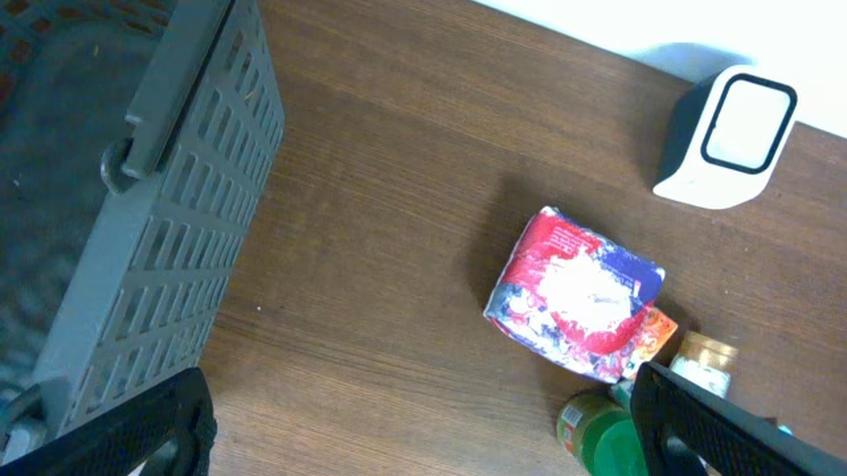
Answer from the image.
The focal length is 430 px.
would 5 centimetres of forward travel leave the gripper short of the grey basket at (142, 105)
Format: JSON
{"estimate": true}
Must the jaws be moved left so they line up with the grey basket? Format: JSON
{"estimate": true}
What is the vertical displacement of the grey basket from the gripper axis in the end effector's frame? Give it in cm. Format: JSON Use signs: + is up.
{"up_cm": 4.4}
